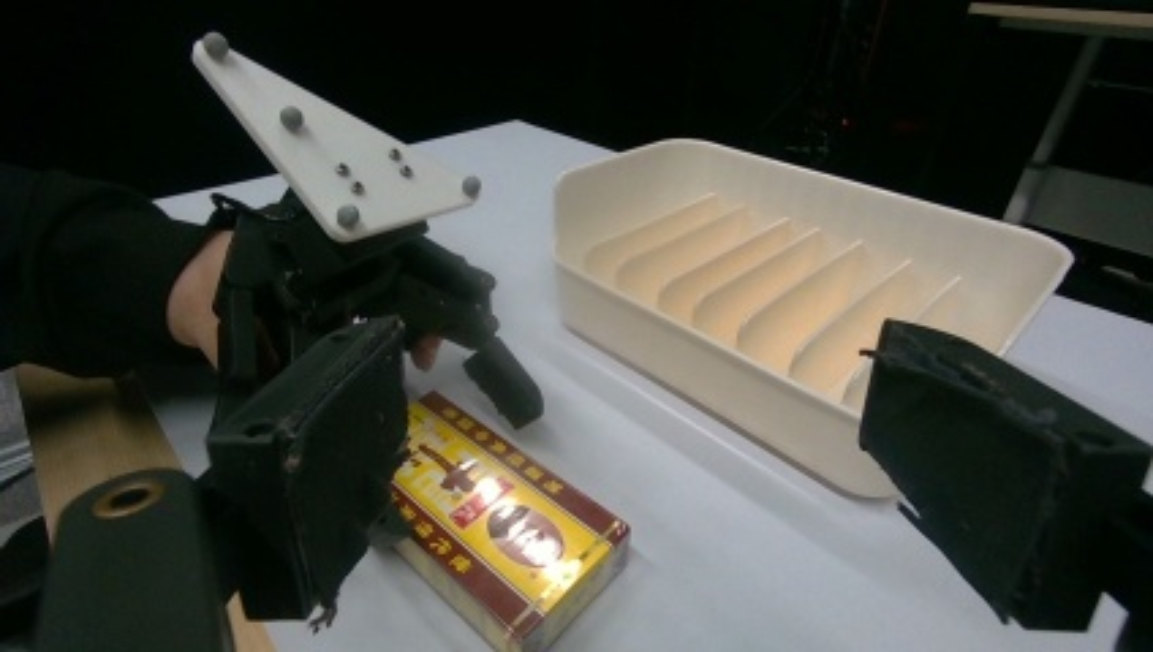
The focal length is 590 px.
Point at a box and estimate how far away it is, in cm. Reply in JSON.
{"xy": [515, 547], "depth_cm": 21.4}
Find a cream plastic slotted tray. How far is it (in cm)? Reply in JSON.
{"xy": [743, 262], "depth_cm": 33.6}
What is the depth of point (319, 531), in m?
0.067
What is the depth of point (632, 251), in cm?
35.2
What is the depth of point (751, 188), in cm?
38.2
